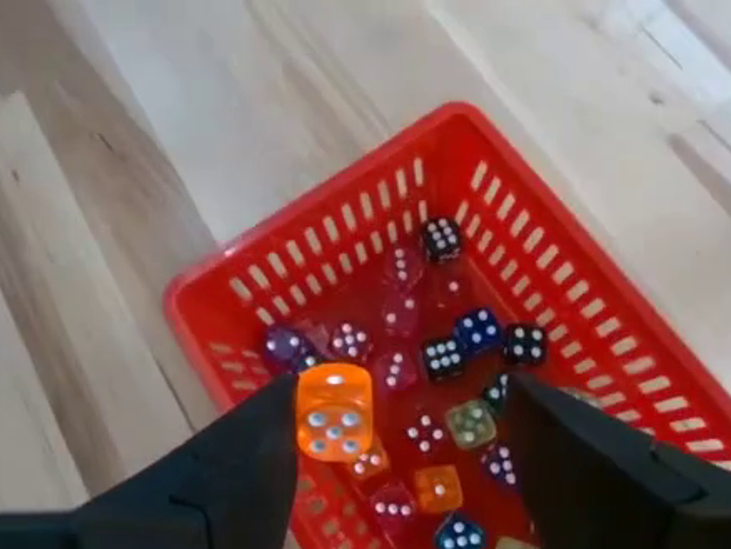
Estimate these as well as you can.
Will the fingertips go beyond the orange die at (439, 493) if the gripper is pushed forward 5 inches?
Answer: Yes.
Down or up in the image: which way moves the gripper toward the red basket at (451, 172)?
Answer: Up.
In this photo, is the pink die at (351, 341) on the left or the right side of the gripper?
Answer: Left.
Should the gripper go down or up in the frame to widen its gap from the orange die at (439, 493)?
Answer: Up.
